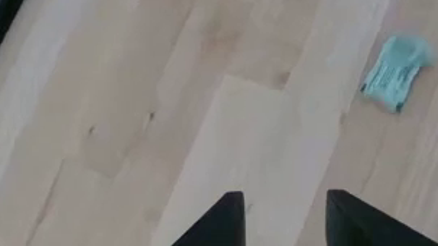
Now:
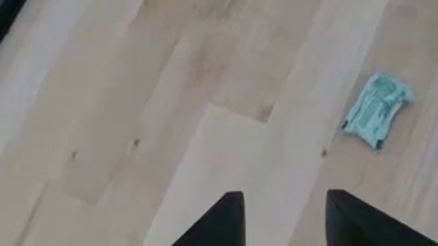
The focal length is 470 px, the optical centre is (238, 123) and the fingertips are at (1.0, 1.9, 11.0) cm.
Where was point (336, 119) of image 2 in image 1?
[355, 83]
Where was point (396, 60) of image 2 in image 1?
[416, 18]
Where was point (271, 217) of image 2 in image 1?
[288, 188]
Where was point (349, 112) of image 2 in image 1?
[367, 75]
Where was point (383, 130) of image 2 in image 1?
[403, 93]
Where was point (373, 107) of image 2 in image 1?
[392, 69]
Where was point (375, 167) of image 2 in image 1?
[394, 131]
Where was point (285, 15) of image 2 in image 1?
out of view
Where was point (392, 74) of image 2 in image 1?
[412, 34]
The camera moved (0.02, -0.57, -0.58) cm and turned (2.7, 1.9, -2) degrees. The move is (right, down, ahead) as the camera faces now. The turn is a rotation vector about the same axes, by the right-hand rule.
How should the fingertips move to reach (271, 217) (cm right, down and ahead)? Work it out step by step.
Match in image 1: (288, 188)
Lens distortion: small
With the camera's turn undone = (288, 188) rotated by (-2.7, -1.9, 2) degrees = (270, 212)
Shift in y = 212 − 217 = -5 px, too small to triangulate
Estimated depth ≈ 30.8 cm
Right of the camera = (x − centre x) × depth / focal length = (271 − 238) × 30.8 / 470 = 2.2 cm
Down from the camera = (y − centre y) × depth / focal length = (217 − 123) × 30.8 / 470 = 6.2 cm
Offset = (right, down, depth) − fingertips = (2.2, 6.2, 30.8) − (1.0, 1.9, 11.0) = (1.2, 4.3, 19.8) cm
Would closing now pinch that exact spot? no
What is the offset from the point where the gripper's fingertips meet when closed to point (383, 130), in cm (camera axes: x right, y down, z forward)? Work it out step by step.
Match in image 1: (403, 93)
Lens distortion: small
With the camera's turn undone = (403, 93) rotated by (-2.7, -1.9, 2) degrees = (386, 121)
Shift in y = 121 − 130 = -9 px, too small to triangulate
Estimated depth ≈ 30.4 cm
Right of the camera = (x − centre x) × depth / focal length = (383 − 238) × 30.4 / 470 = 9.4 cm
Down from the camera = (y − centre y) × depth / focal length = (130 − 123) × 30.4 / 470 = 0.5 cm
Offset = (right, down, depth) − fingertips = (9.4, 0.5, 30.4) − (1.0, 1.9, 11.0) = (8.4, -1.4, 19.4) cm
Would closing now pinch that exact spot? no
